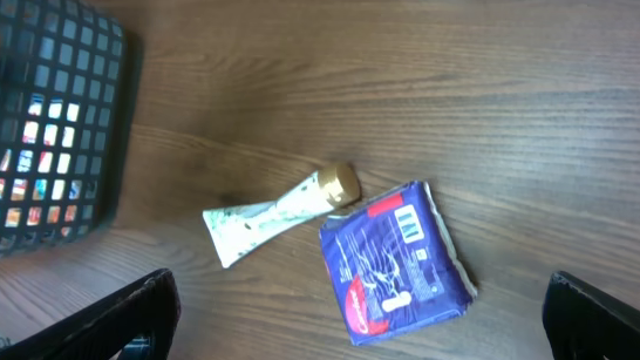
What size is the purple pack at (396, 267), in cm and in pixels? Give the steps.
True size ≈ 12.5 cm
Opposite edges: (373, 200), (418, 329)
Size in pixels = √((418 - 373)² + (329 - 200)²) = 137 px
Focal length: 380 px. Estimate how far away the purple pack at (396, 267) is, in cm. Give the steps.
Depth = focal length × true size / size in pixels = 380 × 12.5 / 137 = 34.7 cm
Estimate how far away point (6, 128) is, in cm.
46.1
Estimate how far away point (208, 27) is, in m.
0.57
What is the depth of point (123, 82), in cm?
59.9
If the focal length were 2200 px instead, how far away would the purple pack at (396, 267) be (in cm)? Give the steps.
Depth = focal length × true size / size in pixels = 2200 × 12.5 / 137 = 200.7 cm
